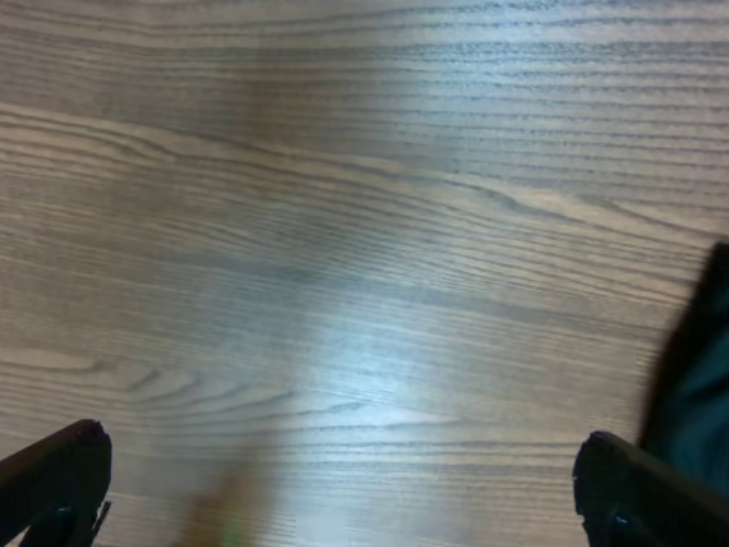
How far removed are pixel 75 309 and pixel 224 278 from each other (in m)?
0.10

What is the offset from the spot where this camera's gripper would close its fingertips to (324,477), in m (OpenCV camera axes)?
(-0.026, 0.119, 0.271)

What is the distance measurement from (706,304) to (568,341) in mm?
80

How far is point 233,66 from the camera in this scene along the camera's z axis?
25.7 cm

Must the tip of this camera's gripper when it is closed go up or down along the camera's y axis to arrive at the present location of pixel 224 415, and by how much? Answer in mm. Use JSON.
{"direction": "down", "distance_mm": 67}

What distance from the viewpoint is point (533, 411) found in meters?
0.34

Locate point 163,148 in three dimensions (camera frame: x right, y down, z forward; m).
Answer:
(-0.114, -0.071, 0.274)

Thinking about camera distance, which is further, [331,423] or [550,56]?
[331,423]

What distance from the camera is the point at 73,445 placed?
0.08 m

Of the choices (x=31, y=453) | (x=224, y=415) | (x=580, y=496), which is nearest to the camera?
(x=31, y=453)

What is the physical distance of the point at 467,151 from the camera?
0.27m

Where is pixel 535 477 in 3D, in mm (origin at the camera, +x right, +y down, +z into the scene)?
(125, 149, 364)

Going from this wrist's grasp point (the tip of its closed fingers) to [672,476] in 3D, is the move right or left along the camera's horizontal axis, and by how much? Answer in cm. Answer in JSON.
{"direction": "right", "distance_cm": 5.0}

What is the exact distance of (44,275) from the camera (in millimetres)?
305

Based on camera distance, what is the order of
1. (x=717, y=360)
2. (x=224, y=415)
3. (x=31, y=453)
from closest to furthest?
(x=31, y=453) → (x=717, y=360) → (x=224, y=415)

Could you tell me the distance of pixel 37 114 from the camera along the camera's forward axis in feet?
0.88

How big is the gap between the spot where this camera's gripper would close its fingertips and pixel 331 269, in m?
0.21

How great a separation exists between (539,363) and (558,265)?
70mm

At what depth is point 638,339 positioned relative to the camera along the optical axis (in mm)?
318

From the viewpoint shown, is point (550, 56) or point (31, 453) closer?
point (31, 453)

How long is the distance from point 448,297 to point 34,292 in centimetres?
26.6

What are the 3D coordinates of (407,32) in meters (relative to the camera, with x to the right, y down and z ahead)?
(0.022, -0.122, 0.251)

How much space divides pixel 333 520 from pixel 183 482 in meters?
0.12

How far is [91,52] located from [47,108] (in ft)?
0.14

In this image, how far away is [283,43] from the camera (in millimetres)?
253

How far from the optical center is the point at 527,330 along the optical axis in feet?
1.04
